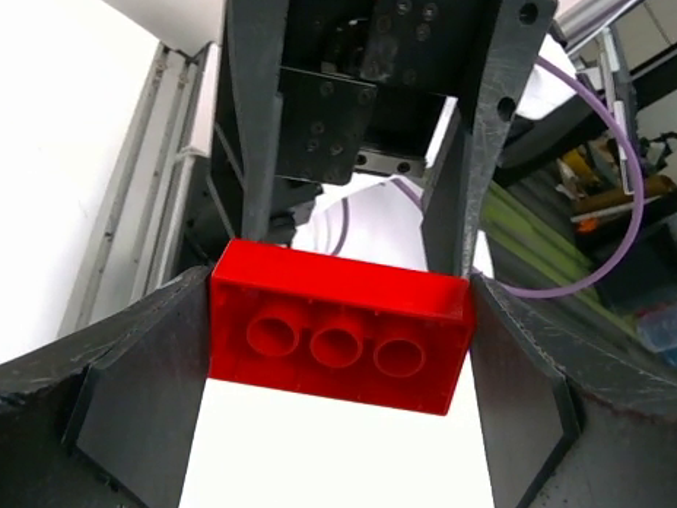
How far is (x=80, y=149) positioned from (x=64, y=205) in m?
0.065

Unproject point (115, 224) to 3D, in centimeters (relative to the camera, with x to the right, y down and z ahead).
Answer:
(-20.5, -2.8, 53.6)

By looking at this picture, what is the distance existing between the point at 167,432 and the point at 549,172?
4913 millimetres

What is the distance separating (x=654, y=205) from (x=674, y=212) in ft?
0.507

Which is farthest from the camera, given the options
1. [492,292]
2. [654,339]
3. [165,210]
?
[654,339]

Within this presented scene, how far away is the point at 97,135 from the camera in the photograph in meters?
0.557

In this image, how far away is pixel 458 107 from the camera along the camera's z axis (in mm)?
214

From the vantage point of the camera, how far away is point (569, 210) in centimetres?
457.0

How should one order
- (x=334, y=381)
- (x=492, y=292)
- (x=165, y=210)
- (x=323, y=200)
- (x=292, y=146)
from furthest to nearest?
(x=165, y=210) > (x=323, y=200) > (x=292, y=146) > (x=334, y=381) > (x=492, y=292)

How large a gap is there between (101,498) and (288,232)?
0.415 m

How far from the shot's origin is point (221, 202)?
226 mm

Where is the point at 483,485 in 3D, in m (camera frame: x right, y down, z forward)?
(0.186, 0.295, 0.739)

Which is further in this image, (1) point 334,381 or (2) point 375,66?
(2) point 375,66

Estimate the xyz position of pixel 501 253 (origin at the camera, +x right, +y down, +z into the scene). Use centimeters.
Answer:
(93.0, -0.6, 324.3)

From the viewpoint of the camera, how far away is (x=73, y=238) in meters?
0.493

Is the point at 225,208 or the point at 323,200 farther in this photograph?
the point at 323,200

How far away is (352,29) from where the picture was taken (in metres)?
0.217

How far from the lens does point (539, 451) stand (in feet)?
0.282

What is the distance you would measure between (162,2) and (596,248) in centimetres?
423.4

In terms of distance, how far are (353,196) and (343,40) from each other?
0.602 meters

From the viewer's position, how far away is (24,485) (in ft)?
0.224

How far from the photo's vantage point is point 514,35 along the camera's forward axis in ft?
0.635

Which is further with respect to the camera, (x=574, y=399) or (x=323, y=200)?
(x=323, y=200)
